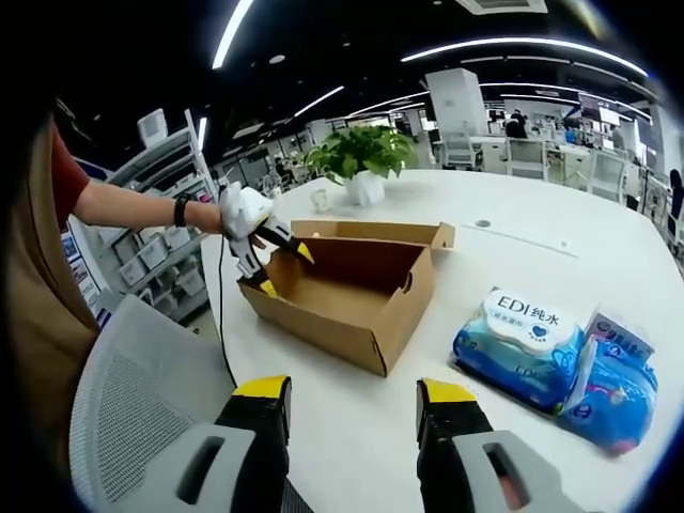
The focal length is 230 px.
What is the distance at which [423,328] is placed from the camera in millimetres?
291

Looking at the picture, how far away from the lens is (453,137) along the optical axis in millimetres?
2673

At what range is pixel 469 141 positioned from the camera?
8.177 ft

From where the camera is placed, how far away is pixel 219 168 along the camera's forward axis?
4647 millimetres

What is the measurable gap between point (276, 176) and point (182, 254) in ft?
13.569

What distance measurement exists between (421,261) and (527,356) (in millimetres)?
166

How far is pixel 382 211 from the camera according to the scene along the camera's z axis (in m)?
0.712

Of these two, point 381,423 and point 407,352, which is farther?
point 407,352

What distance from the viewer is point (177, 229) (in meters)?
1.799

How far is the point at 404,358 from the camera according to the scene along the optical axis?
26.1 cm

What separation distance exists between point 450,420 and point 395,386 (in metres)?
0.179

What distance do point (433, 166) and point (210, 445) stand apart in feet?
15.336

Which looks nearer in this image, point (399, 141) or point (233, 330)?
point (233, 330)

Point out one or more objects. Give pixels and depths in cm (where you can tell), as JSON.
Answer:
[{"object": "potted plant", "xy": [361, 160], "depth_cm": 67.5}, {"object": "white table", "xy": [556, 235]}]

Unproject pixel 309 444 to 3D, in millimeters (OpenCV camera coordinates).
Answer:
(-48, 184, 193)

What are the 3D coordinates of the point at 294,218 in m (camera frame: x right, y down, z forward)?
(-0.252, -0.243, 0.922)

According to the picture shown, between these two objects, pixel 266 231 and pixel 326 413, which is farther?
pixel 266 231

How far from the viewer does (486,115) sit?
12.032 feet
